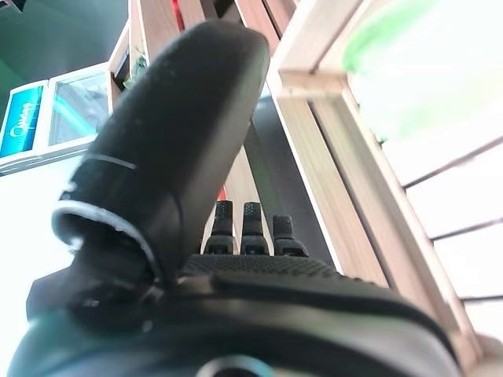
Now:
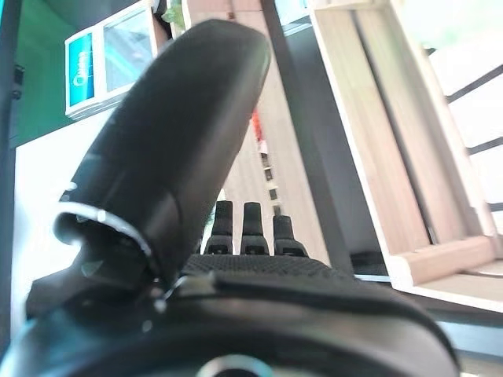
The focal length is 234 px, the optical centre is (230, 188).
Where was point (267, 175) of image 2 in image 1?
hidden
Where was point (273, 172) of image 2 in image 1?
hidden
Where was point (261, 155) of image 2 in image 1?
hidden
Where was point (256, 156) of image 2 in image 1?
hidden
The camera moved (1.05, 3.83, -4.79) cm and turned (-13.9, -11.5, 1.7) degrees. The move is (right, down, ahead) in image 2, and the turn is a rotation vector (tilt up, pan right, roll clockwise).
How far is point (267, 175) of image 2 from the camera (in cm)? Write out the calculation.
Same point in image 1: hidden, so can't triangulate
Depth by eye ≈ 34.3 cm
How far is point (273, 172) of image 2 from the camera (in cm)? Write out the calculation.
Same point in image 1: hidden, so can't triangulate
Depth by eye ≈ 34.4 cm
